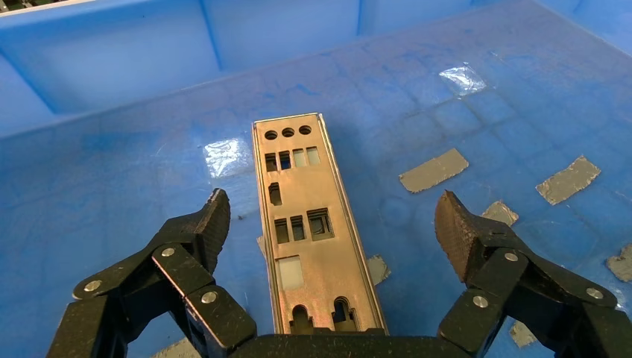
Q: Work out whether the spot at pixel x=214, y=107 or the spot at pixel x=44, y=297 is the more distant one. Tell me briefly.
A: That would be the spot at pixel x=214, y=107.
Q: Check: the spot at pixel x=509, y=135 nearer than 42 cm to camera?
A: yes
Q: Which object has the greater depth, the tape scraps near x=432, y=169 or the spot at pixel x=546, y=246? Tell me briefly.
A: Farther: the tape scraps near x=432, y=169
